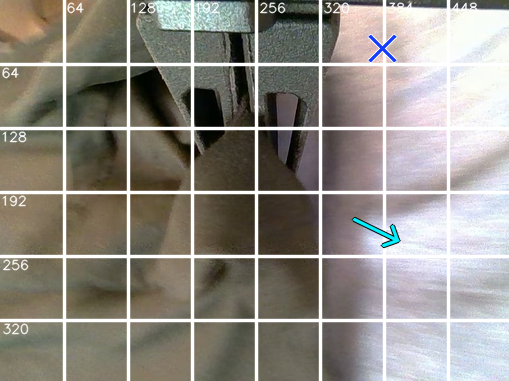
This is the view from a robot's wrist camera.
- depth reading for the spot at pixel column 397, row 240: 12.0cm
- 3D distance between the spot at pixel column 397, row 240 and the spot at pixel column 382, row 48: 7.6cm
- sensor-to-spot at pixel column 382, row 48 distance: 13.3cm
